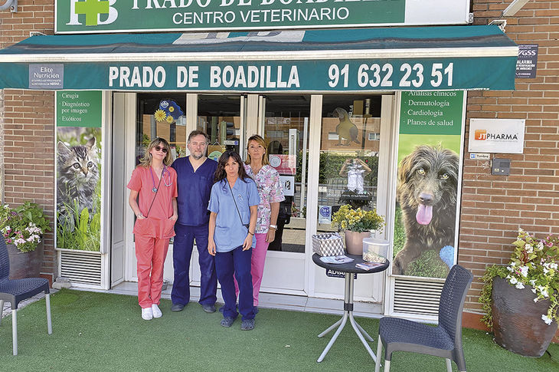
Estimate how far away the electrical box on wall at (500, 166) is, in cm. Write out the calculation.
Endpoints: (491, 166), (510, 166)
Actual span: about 19.6 cm
Apparent span = 510 - 491 = 19 px
Focal length: about 410 px
Distance = focal length * actual span / apparent span = 410 * 19.6 / 19 = 422.9 cm
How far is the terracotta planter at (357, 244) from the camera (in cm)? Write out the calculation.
Endpoints: (344, 234), (370, 234)
Actual span: about 24.6 cm
Apparent span = 370 - 344 = 26 px
Distance = focal length * actual span / apparent span = 410 * 24.6 / 26 = 387.9 cm
